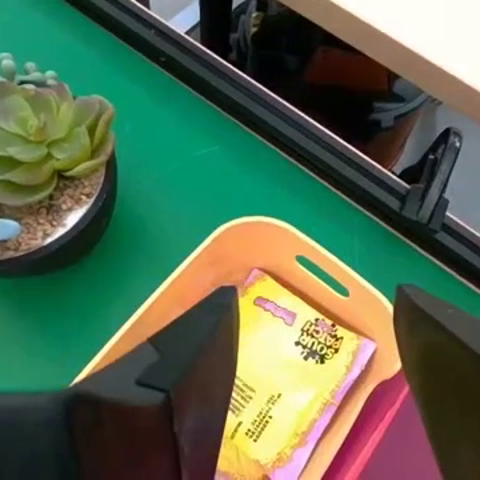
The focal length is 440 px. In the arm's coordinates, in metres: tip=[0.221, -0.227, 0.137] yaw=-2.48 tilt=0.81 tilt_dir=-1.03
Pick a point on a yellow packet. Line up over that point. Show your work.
Yellow packet: at (288, 380)
Spot straight below the gripper: (268, 381)
Error right in the picture: about 0.011 m
Error up in the picture: about 0.001 m
Picture right, in the arm's axes = (cos(yaw), sin(yaw)) = (cos(-2.48), sin(-2.48)) = (-0.789, -0.614)
Picture up, in the arm's axes = (-sin(yaw), cos(yaw)) = (0.614, -0.789)
Move = error right * picture right + error up * picture up = 0.011 * (-0.789, -0.614) + 0.001 * (0.614, -0.789) = (-0.008, -0.008) m
Goal = tip + move = (0.221, -0.227) + (-0.008, -0.008) = (0.213, -0.235) m
Distance to move = sqrt((-0.008)^2 + (-0.008)^2) = 0.011 m
Lined up before the move (within 0.02 m)? 0.011 < 0.02, so yes
